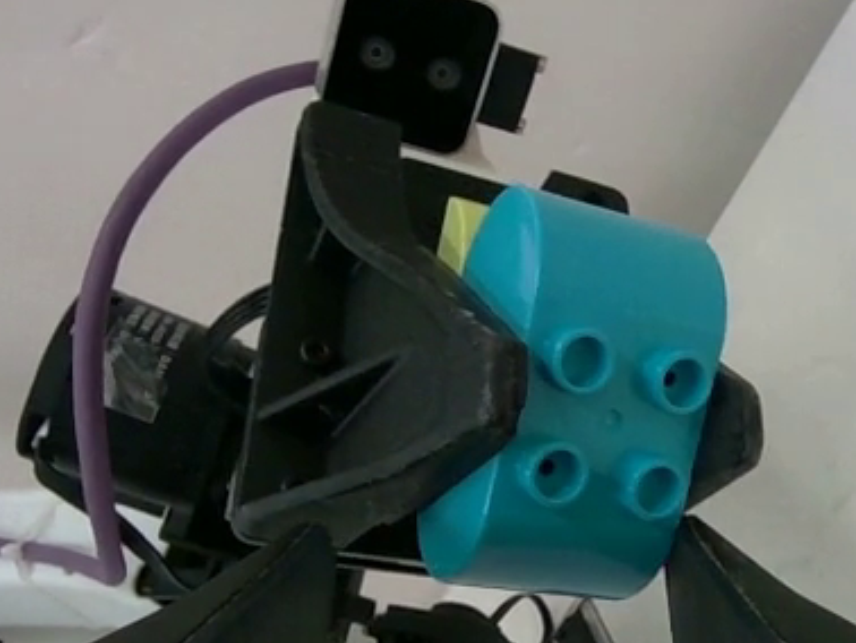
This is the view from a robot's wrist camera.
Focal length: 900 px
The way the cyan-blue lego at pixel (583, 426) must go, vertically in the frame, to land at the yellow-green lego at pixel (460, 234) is up.
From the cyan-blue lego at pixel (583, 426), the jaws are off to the left as seen in the photo.
